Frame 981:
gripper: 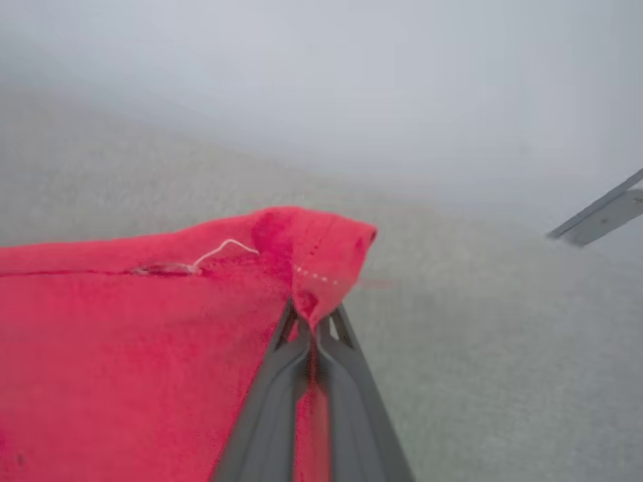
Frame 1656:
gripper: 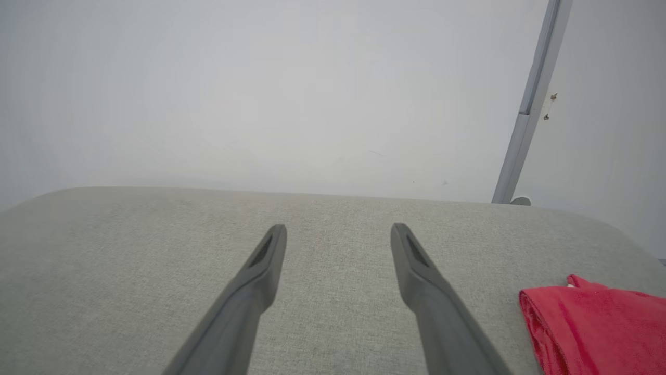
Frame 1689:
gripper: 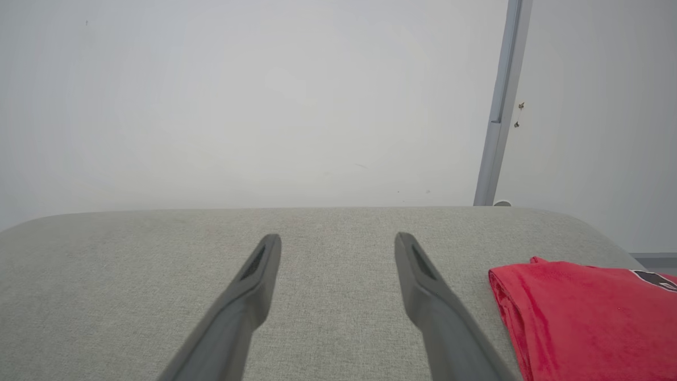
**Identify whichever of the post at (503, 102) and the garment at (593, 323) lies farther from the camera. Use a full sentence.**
When the post at (503, 102) and the garment at (593, 323) are compared by camera distance, the farther is the post.

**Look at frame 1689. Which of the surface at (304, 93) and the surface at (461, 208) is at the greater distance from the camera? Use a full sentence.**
Between the surface at (304, 93) and the surface at (461, 208), the greater distance from the camera belongs to the surface at (304, 93).

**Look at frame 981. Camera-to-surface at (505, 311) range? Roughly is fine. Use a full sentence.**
The surface at (505, 311) is at a depth of 236 mm.

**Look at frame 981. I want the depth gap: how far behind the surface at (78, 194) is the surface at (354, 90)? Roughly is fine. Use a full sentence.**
The distance from the camera to the surface at (354, 90) minus the distance to the surface at (78, 194) comes out to 68 mm.

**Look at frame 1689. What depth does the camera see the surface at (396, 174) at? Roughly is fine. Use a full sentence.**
The scene depth at the surface at (396, 174) is 609 mm.

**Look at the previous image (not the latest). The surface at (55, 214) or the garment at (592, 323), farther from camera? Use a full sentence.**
For the surface at (55, 214) versus the garment at (592, 323), the deeper object is the surface at (55, 214).

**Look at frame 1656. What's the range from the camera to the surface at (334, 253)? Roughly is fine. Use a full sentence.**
Measured from the camera, the surface at (334, 253) is 285 mm away.

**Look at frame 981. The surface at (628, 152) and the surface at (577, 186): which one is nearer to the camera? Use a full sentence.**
In the comparison between the surface at (628, 152) and the surface at (577, 186), the closer to the camera is the surface at (628, 152).

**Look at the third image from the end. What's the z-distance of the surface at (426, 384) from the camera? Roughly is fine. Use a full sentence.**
The range from the camera to the surface at (426, 384) is 207 mm.

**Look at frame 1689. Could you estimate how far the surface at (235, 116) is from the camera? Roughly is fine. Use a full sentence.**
The scene depth at the surface at (235, 116) is 551 mm.

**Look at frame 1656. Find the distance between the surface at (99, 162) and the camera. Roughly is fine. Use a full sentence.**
The distance from the camera to the surface at (99, 162) is 584 mm.

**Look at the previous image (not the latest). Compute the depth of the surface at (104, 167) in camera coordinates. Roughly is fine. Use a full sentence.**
The range from the camera to the surface at (104, 167) is 590 mm.

